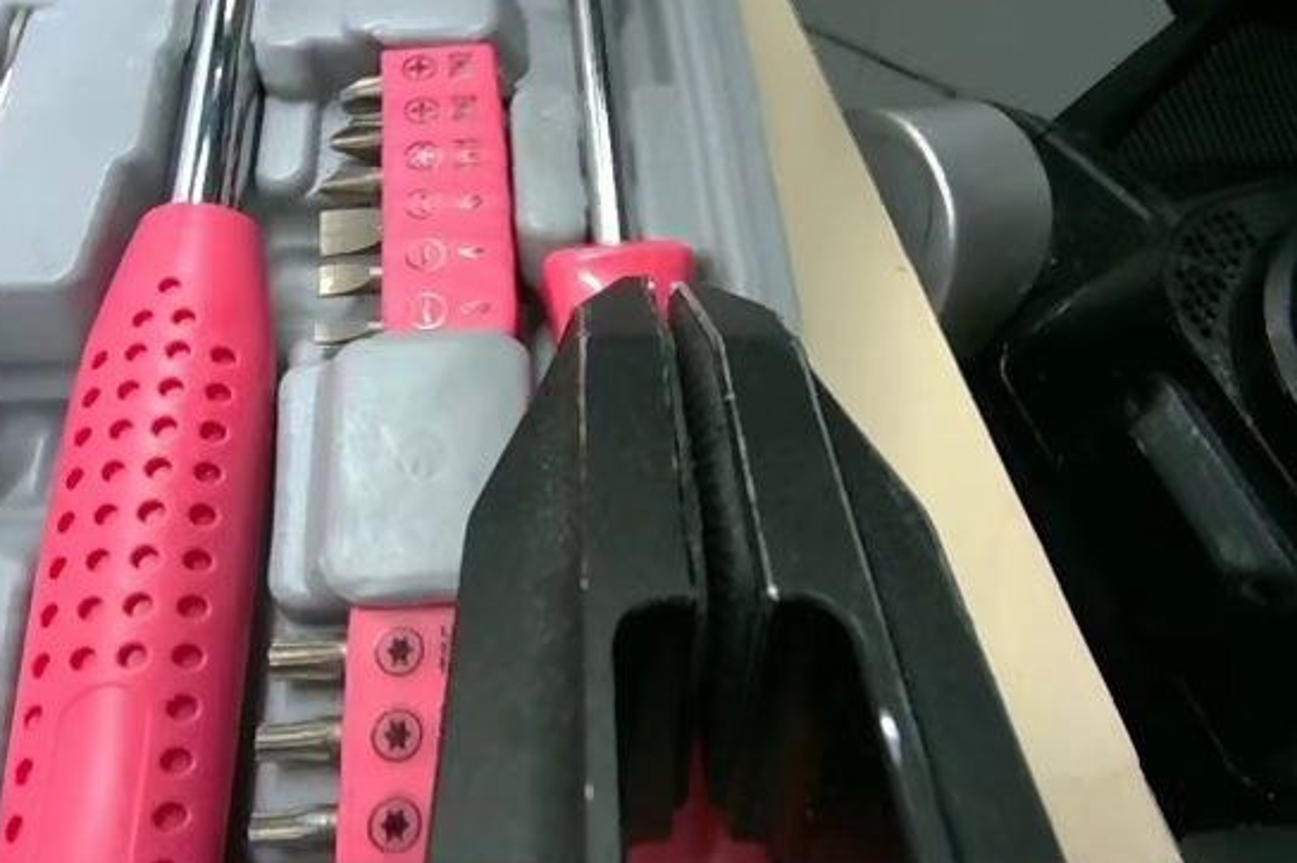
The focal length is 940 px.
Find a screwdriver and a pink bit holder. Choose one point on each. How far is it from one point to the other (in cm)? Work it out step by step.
Screwdriver: at (587, 72), depth ≈ 12.7 cm
Pink bit holder: at (423, 191), depth ≈ 11.5 cm
Gap in the image plane ≈ 2.7 cm
Depth gap = 12.7 - 11.5 = 1.2 cm
Straight-line distance = √(gap in the image plane² + depth gap²) = √(2.7² + 1.2²) = 3.0 cm
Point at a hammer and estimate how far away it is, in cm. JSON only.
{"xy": [137, 501], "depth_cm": 9.1}
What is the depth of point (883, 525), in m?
0.063
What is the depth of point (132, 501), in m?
0.091
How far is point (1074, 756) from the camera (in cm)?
9.9
